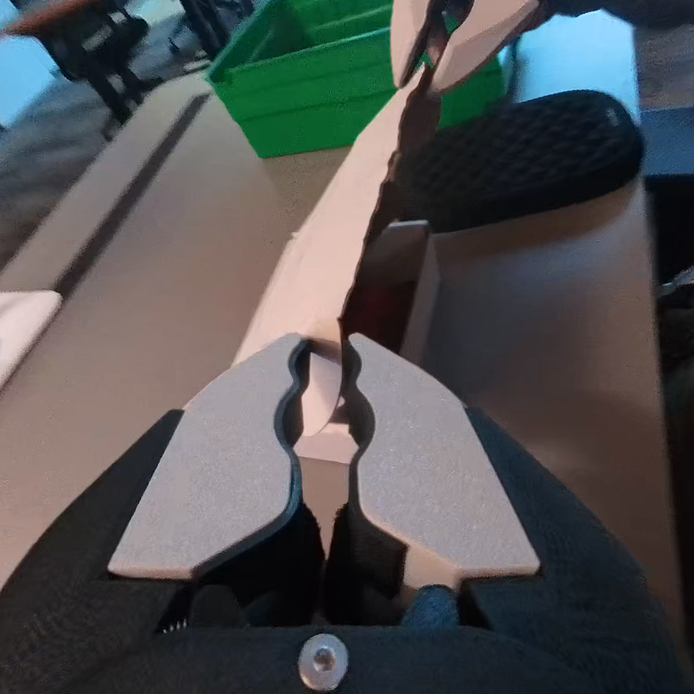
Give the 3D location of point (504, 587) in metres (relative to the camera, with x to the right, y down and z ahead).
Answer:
(0.022, 0.035, 0.060)

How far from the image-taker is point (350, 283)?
0.451 feet

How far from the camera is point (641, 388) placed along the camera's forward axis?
0.238 metres

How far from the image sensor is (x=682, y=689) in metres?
0.050

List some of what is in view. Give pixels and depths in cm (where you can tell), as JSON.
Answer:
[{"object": "box", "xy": [416, 281]}, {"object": "desk", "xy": [129, 303], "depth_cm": 44.4}]

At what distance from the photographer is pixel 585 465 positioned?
0.223 meters

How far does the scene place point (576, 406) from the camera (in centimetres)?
24.2

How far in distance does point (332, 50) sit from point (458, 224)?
0.199 m

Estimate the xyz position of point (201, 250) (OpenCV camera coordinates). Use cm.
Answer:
(-15.9, -10.3, 45.7)

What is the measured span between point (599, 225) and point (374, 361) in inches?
10.84

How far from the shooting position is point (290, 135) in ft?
1.598

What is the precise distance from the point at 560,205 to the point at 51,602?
14.46 inches

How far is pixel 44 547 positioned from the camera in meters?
0.062

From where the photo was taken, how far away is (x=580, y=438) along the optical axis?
0.759 ft

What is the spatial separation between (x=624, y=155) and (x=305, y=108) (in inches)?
11.68
